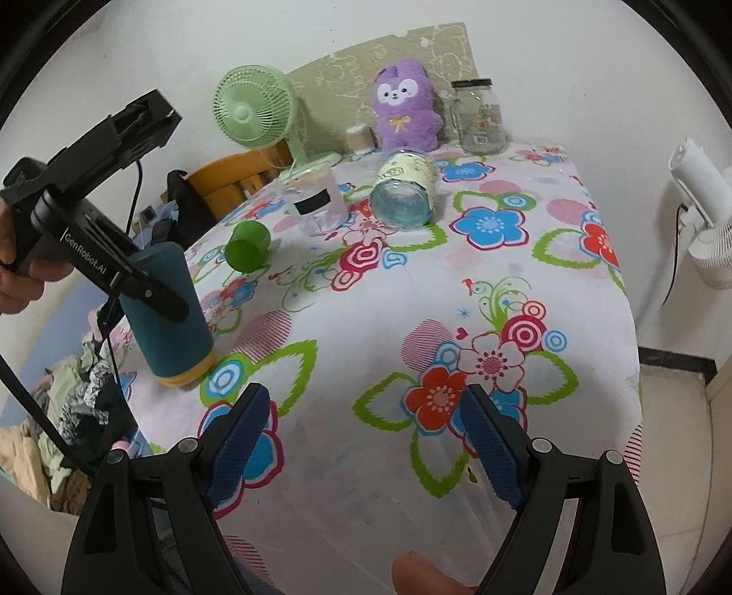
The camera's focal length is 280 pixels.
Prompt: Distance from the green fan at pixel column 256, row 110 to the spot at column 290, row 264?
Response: I'd say 0.420 meters.

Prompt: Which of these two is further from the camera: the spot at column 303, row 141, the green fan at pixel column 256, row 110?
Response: The farther one is the spot at column 303, row 141.

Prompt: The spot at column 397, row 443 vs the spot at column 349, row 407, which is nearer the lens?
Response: Should be the spot at column 397, row 443.

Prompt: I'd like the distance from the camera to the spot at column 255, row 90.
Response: The spot at column 255, row 90 sits about 0.413 meters away.

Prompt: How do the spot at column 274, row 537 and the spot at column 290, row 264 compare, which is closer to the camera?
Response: The spot at column 274, row 537 is nearer.

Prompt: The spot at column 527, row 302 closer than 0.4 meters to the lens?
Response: yes

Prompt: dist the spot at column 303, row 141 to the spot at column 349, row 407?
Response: It comes to 0.665 meters.

